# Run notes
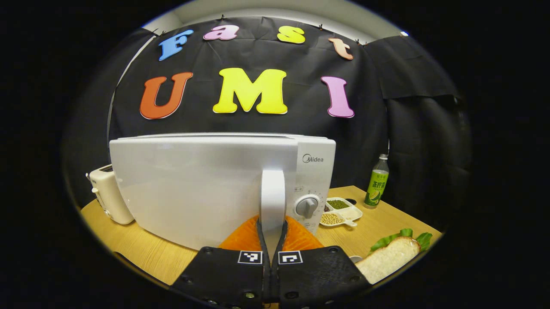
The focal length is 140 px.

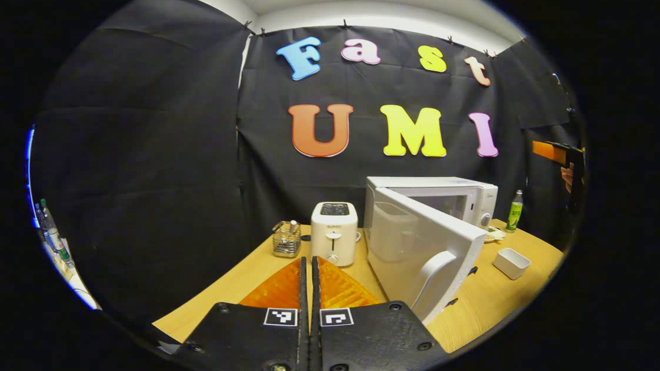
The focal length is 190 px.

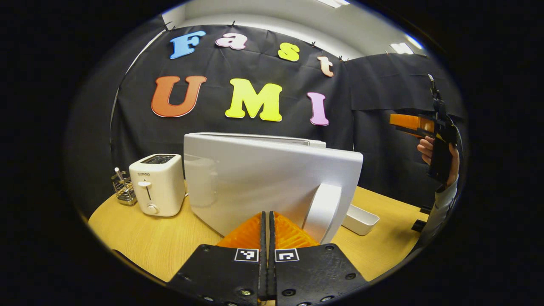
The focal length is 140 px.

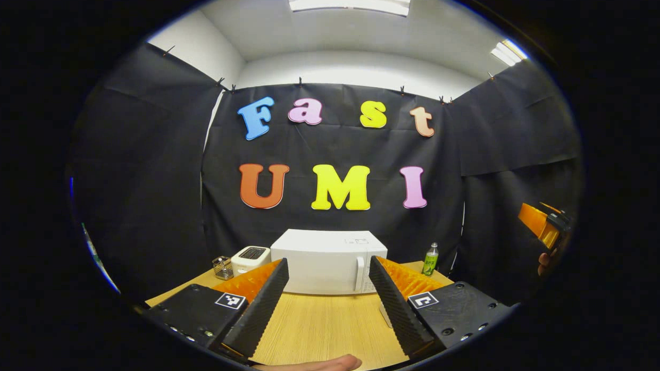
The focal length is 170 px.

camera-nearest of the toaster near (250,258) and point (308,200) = toaster near (250,258)
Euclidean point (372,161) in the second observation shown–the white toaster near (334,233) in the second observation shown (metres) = 0.51
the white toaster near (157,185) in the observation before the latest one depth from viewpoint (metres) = 0.23
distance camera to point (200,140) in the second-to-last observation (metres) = 0.21
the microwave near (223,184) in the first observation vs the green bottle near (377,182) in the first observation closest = microwave
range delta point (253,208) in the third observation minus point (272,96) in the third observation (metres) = -0.60
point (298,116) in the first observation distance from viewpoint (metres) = 0.59
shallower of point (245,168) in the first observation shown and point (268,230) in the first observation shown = point (268,230) in the first observation shown
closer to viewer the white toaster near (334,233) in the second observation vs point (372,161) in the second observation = white toaster near (334,233) in the second observation
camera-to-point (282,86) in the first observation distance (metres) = 0.57
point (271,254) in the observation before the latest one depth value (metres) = 0.06
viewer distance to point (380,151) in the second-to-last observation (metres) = 0.88
